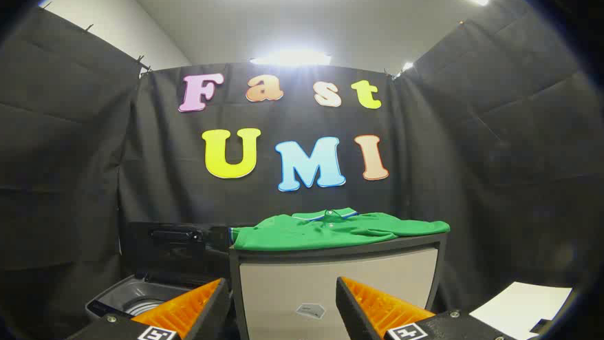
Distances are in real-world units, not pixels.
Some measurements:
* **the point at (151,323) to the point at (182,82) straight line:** 1.514 meters.
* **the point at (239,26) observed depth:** 1.898 meters.
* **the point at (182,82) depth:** 1.197 meters.
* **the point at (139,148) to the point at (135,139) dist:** 0.073 meters.
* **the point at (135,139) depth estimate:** 0.971 meters.
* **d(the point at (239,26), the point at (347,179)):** 2.176 meters.
